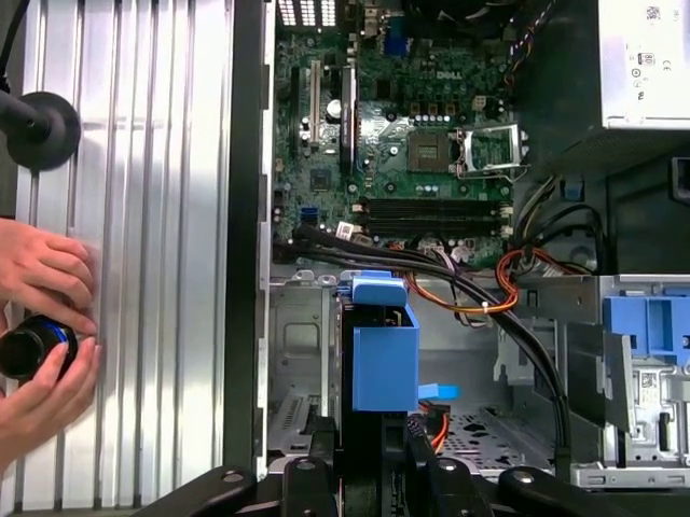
### What's the distance to point 97,100 from the camera position, in m? A rough figure will do.
about 0.46m

### From this vantage point, how far off is point 581,70, in m? A rough figure will do.
about 0.33m

### Compare the depth of point 218,29 and point 292,404; which is closer to the camera?
point 292,404

### How far does the camera sit from point 419,131, in m? A rough figure will do.
about 0.44m

### What depth would a depth sensor at the camera report for point 129,49, in m? A rough figure will do.
about 0.46m

### the depth at point 523,99, in m? A rough figure will do.
about 0.42m

